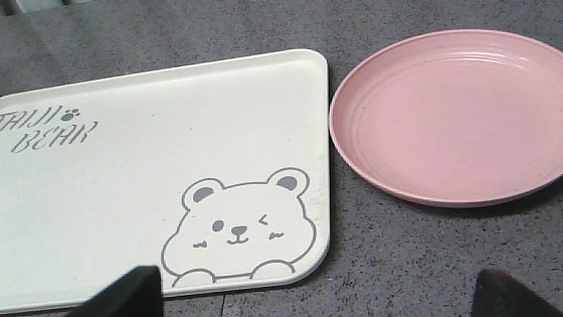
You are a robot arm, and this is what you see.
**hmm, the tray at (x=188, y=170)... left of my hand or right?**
left

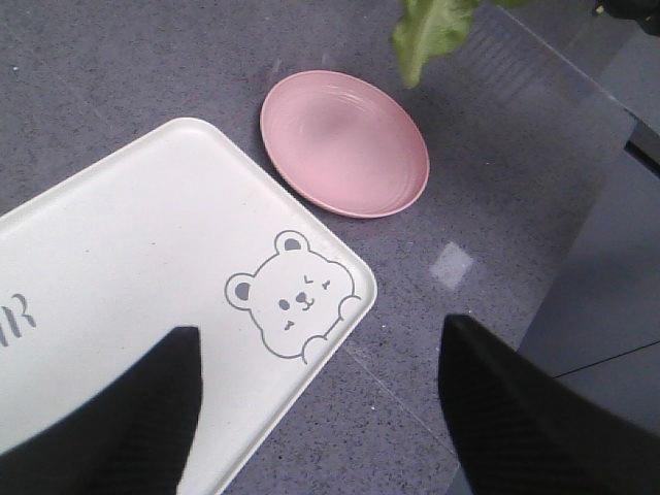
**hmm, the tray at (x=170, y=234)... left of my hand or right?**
left

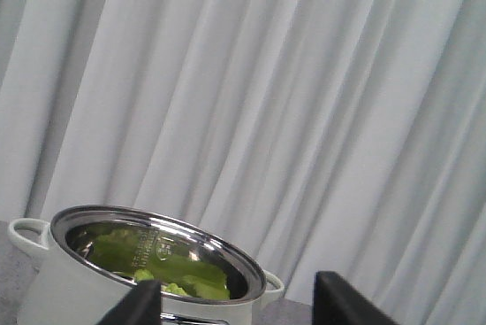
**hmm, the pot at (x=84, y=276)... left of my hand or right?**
left

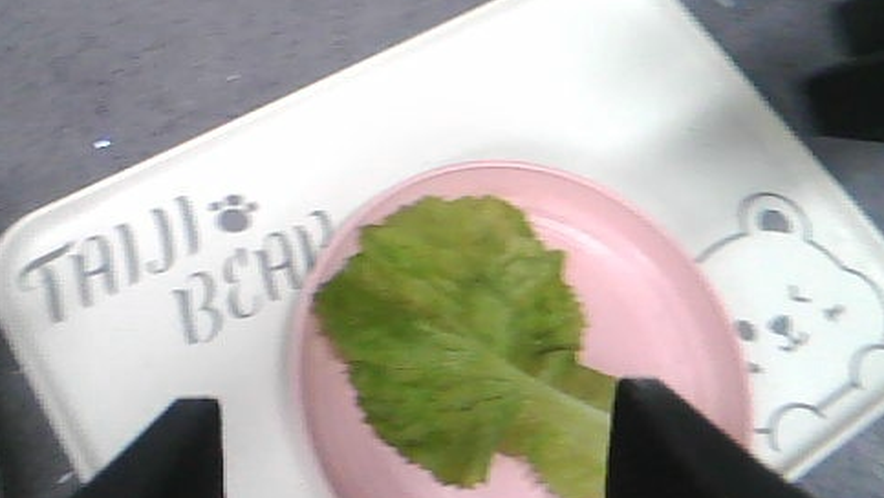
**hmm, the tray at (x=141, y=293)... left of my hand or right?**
left

